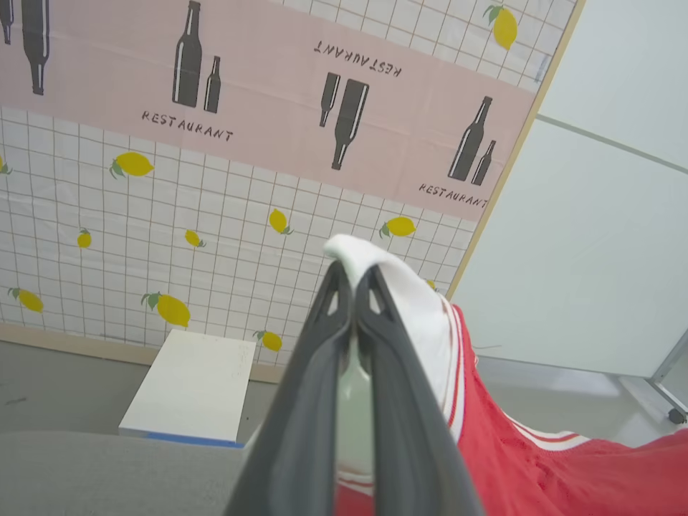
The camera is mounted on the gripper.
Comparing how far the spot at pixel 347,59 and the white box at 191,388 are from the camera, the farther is the white box at 191,388.
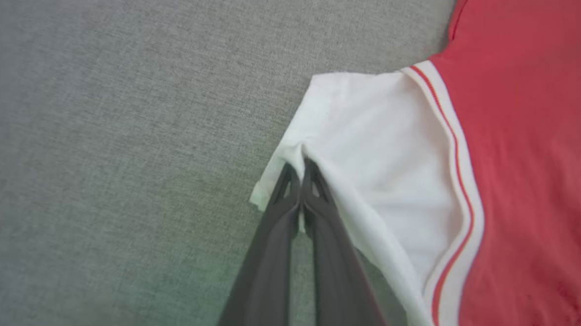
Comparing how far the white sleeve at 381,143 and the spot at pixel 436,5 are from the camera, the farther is the spot at pixel 436,5.
